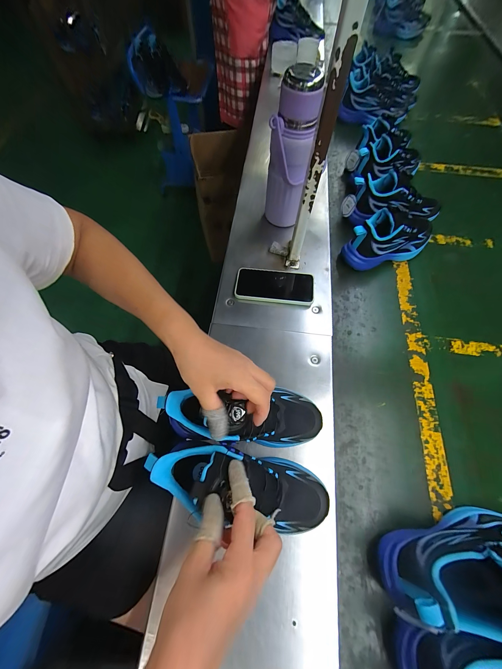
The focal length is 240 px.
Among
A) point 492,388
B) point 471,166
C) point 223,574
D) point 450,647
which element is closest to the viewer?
point 223,574

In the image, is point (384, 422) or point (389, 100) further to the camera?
point (389, 100)

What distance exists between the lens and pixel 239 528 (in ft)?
0.731

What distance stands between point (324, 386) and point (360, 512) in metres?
0.193

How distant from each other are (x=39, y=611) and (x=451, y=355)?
126.9 cm

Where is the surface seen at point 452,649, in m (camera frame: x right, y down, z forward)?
(0.217, 0.339, 0.263)

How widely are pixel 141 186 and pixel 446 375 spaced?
2.120 meters

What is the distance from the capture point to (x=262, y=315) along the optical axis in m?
0.493

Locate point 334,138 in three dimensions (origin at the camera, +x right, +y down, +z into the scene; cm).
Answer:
(29.1, -68.4, 85.2)

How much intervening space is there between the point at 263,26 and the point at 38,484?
1416 mm

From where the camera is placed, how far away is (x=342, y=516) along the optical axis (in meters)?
0.367

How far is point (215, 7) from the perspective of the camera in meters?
0.872

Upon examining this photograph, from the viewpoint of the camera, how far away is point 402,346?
19.28 inches

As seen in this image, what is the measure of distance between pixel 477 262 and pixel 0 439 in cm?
85.9

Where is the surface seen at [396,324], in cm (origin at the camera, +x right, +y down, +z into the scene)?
(30.5, -2.0, 51.3)

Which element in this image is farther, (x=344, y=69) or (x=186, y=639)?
(x=344, y=69)

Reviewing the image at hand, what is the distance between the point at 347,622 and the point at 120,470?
1.173 ft

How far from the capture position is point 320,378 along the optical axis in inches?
17.66

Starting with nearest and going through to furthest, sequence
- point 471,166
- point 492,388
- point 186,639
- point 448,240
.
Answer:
point 186,639 → point 492,388 → point 448,240 → point 471,166

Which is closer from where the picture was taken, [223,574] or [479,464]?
[223,574]

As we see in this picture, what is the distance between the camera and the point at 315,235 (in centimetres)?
60.5

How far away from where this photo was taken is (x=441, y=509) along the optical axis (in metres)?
0.375

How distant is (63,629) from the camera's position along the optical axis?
2.287ft
